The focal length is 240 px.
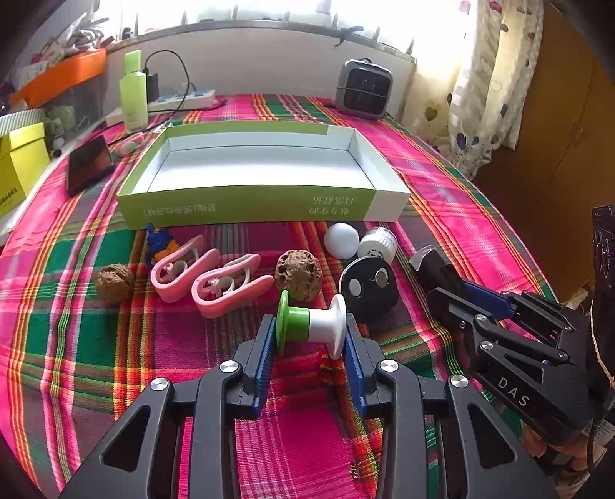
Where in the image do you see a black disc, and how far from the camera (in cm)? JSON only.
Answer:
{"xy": [369, 286], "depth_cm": 13.8}

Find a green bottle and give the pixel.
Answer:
(133, 96)

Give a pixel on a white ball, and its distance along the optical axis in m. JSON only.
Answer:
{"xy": [341, 240], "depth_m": 0.159}

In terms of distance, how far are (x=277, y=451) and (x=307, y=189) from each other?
0.540ft

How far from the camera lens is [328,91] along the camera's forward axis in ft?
1.886

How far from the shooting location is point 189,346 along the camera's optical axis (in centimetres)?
11.4

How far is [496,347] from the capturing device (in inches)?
3.26

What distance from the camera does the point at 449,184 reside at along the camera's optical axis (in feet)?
0.981

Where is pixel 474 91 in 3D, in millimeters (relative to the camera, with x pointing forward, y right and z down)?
(384, 447, -450)

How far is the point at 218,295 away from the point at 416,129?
0.802 m

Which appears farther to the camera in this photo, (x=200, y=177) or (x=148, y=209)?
(x=200, y=177)

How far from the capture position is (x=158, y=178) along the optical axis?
0.652ft

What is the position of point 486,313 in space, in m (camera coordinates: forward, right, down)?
(0.112, 0.110, 0.032)

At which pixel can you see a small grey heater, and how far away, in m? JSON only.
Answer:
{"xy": [363, 94], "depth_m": 0.400}

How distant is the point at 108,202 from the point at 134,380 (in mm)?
182

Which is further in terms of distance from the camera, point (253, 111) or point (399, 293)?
point (253, 111)

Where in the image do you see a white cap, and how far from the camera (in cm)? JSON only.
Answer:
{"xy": [379, 242], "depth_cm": 15.2}

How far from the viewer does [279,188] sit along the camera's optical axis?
0.159 m

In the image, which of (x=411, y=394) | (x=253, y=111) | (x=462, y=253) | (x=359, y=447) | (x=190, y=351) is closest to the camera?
(x=411, y=394)

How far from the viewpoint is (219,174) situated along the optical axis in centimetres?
21.4

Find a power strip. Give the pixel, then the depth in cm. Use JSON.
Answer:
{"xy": [181, 102], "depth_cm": 32.9}

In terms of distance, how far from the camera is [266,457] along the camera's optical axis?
84 millimetres

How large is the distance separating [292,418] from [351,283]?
82mm
